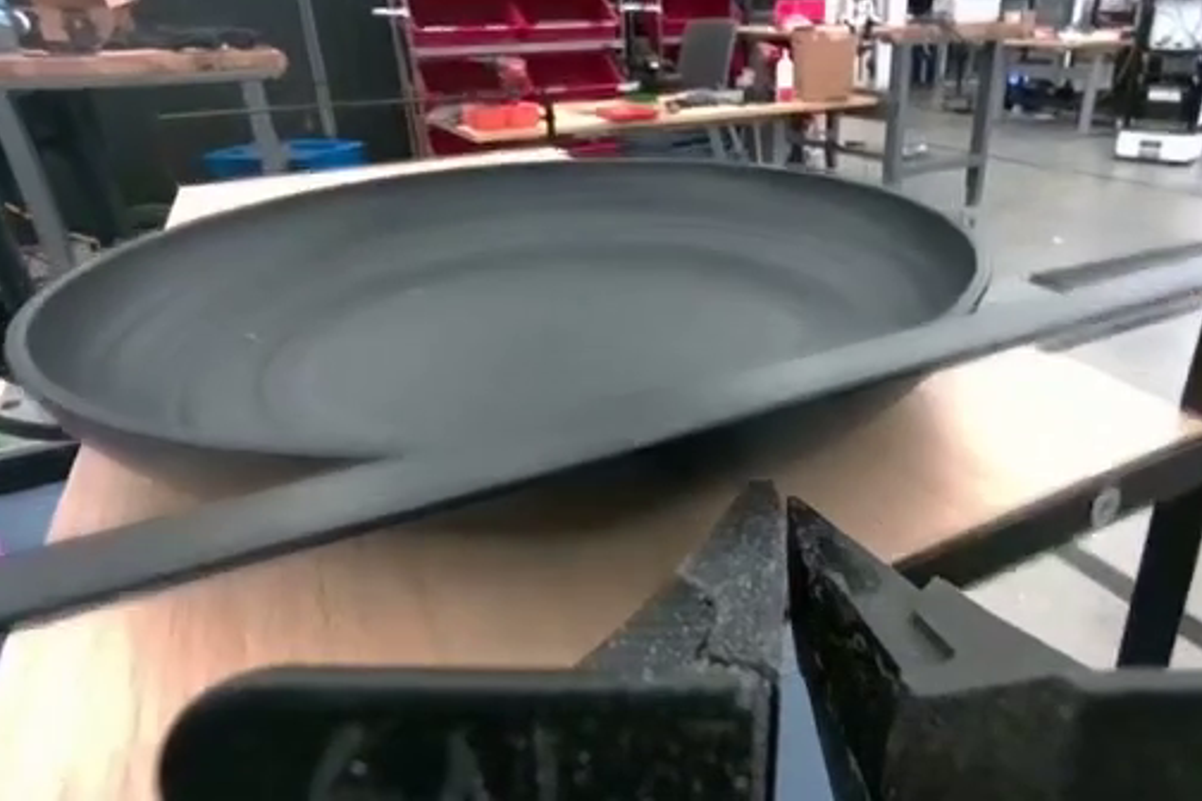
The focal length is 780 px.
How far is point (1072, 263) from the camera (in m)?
3.229
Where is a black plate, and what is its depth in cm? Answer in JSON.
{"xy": [375, 315], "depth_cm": 20.8}
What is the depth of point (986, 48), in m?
3.480
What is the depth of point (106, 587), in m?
0.064
